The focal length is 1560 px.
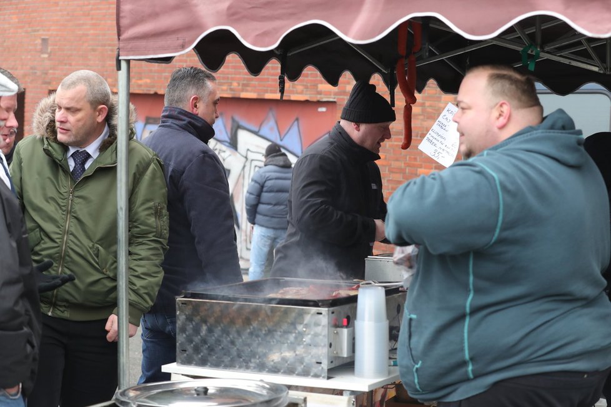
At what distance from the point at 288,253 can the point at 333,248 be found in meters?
0.28

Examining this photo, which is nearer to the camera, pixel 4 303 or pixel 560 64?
pixel 4 303

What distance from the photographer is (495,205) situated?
437cm

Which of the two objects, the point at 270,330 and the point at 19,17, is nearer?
the point at 270,330

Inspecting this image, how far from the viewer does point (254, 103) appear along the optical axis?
22.0 metres

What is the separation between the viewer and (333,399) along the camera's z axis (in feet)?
18.1

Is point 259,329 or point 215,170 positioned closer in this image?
point 259,329

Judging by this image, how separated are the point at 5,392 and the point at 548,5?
214cm

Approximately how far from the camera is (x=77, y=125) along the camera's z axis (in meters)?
6.68

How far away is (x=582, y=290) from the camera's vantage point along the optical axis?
4.73 metres

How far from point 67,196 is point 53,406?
0.89 m

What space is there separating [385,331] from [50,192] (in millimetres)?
1704

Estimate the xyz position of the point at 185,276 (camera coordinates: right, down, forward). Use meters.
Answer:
(-0.59, 0.36, 7.72)

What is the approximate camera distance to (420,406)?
7.30m

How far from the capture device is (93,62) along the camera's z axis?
2375 cm

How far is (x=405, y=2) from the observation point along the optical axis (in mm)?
5254

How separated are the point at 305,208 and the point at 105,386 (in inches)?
61.5

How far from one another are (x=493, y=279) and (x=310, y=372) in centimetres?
122

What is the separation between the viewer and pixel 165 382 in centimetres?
509

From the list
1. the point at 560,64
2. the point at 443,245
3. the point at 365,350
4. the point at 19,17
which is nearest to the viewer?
the point at 443,245

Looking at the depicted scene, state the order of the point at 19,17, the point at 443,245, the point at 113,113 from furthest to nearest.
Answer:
the point at 19,17
the point at 113,113
the point at 443,245

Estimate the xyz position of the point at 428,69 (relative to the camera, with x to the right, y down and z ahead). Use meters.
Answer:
(0.84, -0.92, 10.70)

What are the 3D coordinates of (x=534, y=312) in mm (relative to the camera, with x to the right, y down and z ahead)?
(680, 324, 4637)
